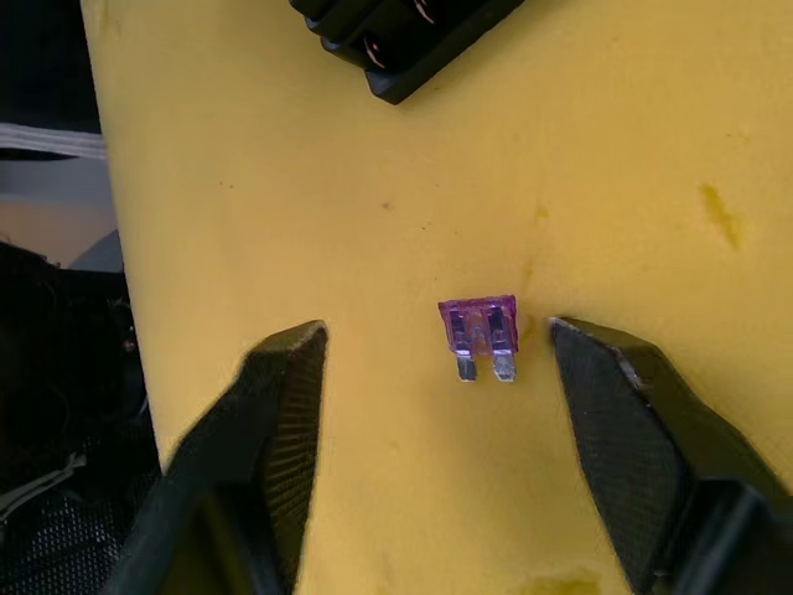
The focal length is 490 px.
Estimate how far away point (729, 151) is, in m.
0.081
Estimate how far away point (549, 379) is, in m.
0.100
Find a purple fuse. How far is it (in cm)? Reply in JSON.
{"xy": [480, 325], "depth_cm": 10.2}
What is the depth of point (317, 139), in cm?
14.2
